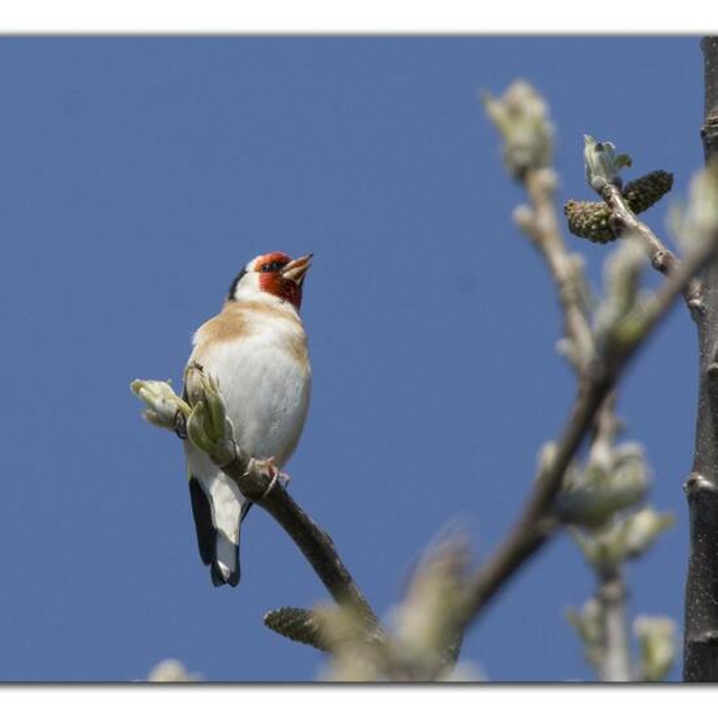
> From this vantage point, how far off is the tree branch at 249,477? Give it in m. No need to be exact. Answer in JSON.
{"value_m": 0.72}
